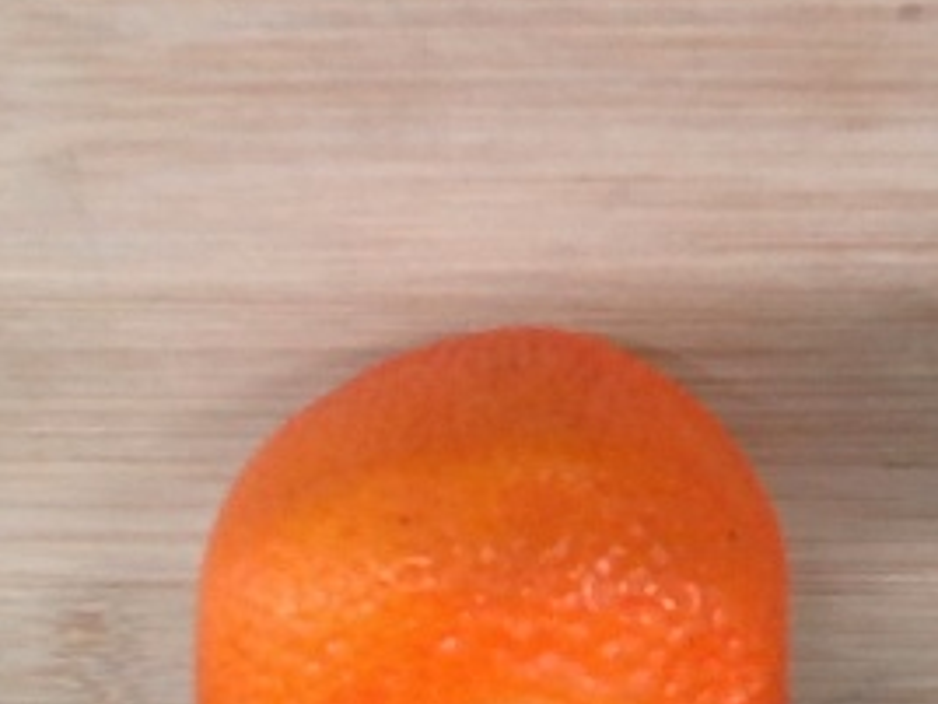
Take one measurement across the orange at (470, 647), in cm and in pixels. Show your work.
Actual size ≈ 6.1 cm
Endpoints: (197, 647), (785, 647)
Apparent size = 785 - 197 = 588 px
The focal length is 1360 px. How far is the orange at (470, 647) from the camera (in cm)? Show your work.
Depth = focal length × actual size / apparent size = 1360 × 6.1 / 588 = 14.1 cm
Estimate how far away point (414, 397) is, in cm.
14.8
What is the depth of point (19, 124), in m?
0.175
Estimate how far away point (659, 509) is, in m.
0.137
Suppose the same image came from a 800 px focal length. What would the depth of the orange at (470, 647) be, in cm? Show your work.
Depth = focal length × actual size / apparent size = 800 × 6.1 / 588 = 8.3 cm
